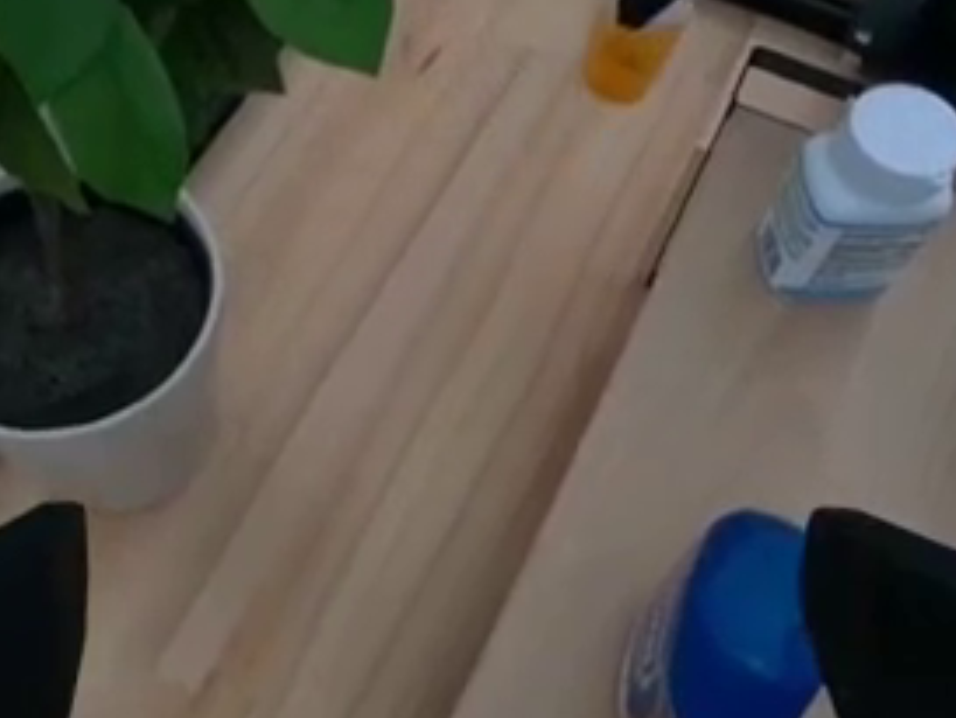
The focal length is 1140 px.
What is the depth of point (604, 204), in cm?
63.9
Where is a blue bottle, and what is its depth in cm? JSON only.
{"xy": [719, 660], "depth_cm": 29.4}
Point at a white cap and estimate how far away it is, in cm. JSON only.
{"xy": [898, 145], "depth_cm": 37.6}
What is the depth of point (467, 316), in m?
0.606
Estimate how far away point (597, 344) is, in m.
0.599
